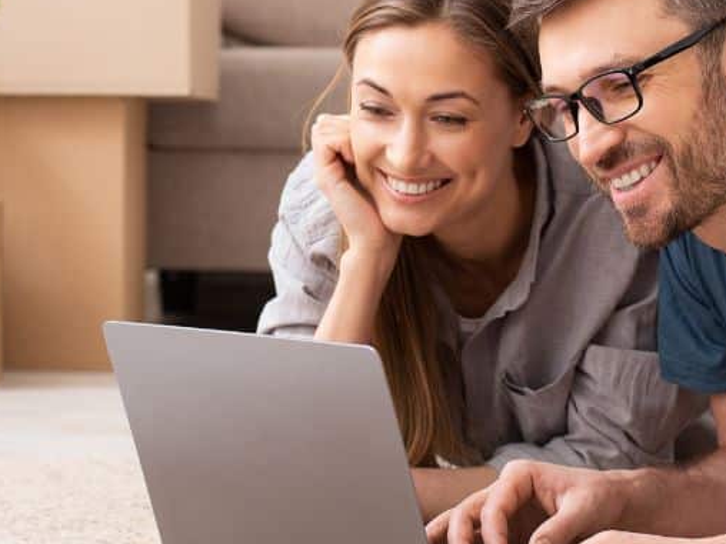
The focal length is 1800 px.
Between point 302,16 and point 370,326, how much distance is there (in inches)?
90.2

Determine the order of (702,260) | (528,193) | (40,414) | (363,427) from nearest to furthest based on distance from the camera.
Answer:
1. (363,427)
2. (702,260)
3. (528,193)
4. (40,414)

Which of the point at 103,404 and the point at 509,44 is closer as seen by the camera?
the point at 509,44

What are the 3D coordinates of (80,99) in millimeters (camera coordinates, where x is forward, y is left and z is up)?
(3162, 495, 303)

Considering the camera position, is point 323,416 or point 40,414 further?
point 40,414

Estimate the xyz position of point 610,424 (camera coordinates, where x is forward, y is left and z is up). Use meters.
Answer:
(1.81, -0.25, -0.15)

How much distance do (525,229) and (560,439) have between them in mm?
223

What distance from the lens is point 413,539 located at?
1270 millimetres

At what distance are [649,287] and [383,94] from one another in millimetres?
345

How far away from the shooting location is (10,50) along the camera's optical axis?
3078 millimetres

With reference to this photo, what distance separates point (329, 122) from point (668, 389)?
432 mm

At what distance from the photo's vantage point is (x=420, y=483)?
5.53 ft

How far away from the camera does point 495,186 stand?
1726mm

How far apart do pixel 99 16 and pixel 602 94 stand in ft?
6.12

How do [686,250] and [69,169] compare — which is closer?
[686,250]

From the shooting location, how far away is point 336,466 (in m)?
1.28

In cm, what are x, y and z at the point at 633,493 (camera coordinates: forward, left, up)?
(149, -22, -18)

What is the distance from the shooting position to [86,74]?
308 cm

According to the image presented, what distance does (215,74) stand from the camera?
10.9 feet

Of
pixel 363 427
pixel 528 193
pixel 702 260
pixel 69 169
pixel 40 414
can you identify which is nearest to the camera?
pixel 363 427

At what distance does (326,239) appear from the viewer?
1.83 m

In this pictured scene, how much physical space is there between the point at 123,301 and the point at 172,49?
1.49 ft

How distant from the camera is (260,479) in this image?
53.1 inches
